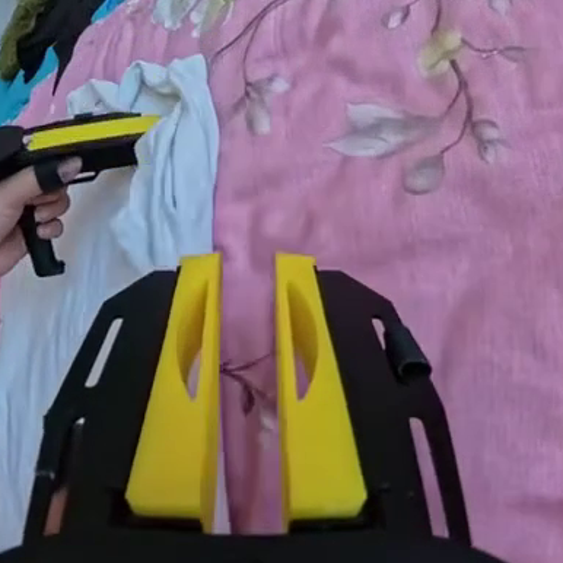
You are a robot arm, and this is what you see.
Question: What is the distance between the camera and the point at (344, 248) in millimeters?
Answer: That's 199 millimetres.

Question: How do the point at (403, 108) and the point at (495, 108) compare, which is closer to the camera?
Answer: The point at (495, 108) is closest.

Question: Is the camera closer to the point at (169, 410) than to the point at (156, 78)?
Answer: Yes

